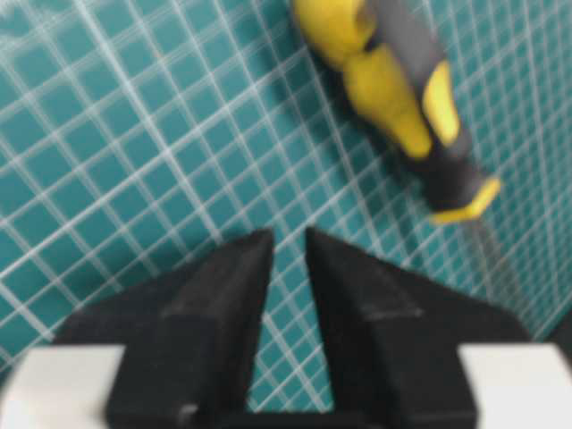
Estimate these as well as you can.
I'd like the distance from the camera to the point at (423, 47).

I'd estimate 13.8cm.

Please compare the point at (298, 31) and the point at (554, 315) and say which is nearer to the camera.

Going with the point at (298, 31).

Q: distance between the point at (228, 157) and the point at (554, 315)?

24.3cm or so.

Where along the depth axis is the point at (48, 189), counting from the camera?

It's roughly 13.0cm from the lens.

What distance is the point at (375, 215) from the camera at?

20.0cm, roughly.

Is the separation between the point at (405, 47) and the camera under 30cm? Yes or no?

yes

Checking: how far is the point at (228, 157) from my camera right now?

15.5cm or so.

